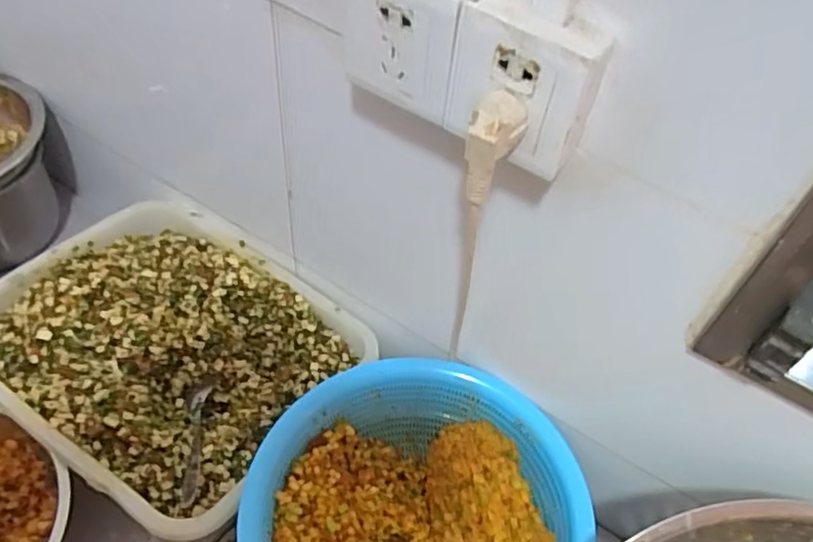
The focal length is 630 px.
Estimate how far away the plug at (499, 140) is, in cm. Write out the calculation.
Edges: (517, 96), (465, 201)
Real size ≈ 7.4 cm
Size in the image = sqrt((517 - 465)^2 + (201 - 96)^2) = 117 px
Distance from the camera = focal length * real size / size in the image = 630 * 7.4 / 117 = 39.8 cm
